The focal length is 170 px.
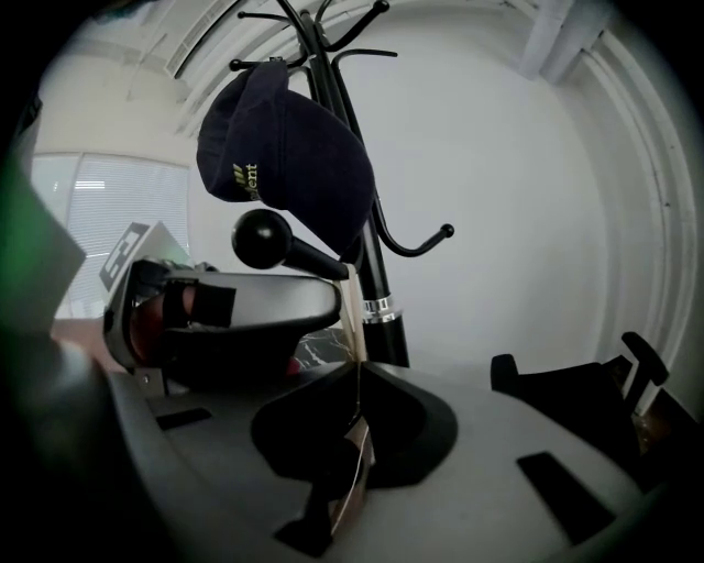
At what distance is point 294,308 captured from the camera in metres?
0.074

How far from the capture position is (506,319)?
24.40 inches

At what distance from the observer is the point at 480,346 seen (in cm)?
67.6

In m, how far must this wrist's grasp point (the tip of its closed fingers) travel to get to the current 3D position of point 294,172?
0.138

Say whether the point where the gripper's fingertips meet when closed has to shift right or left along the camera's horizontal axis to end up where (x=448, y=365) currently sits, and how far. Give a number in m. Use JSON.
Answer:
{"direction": "right", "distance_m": 0.489}

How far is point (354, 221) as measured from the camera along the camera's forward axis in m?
0.122

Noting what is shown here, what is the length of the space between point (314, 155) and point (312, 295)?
99 millimetres

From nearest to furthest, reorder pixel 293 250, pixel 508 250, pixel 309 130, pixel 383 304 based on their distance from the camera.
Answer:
pixel 293 250 < pixel 309 130 < pixel 383 304 < pixel 508 250

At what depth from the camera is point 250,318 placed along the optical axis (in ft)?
0.209

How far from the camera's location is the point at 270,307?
6.9cm

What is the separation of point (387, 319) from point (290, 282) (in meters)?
0.121

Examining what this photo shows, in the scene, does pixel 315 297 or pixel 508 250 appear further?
pixel 508 250

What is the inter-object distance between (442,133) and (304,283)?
85.2 cm

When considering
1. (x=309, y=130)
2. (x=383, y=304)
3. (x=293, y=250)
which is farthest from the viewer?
(x=383, y=304)

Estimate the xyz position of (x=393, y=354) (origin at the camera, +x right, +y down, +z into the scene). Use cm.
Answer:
(4.4, 8.6, 17.7)

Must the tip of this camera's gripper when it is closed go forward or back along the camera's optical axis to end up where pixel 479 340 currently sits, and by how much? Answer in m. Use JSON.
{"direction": "forward", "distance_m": 0.566}

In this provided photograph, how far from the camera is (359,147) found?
9.9 centimetres

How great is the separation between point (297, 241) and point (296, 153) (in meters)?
0.083

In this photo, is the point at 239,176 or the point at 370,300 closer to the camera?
the point at 239,176

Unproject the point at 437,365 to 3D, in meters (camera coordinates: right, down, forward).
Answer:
(0.424, 0.447, 0.746)

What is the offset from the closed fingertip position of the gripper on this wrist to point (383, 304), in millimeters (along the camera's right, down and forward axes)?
(37, -27, 63)

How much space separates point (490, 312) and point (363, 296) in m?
0.780

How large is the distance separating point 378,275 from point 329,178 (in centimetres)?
10.2

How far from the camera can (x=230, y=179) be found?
10.4 centimetres

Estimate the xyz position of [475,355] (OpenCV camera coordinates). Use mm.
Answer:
(613, 390, 689)

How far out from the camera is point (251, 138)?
0.089m

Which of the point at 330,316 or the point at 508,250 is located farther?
the point at 508,250
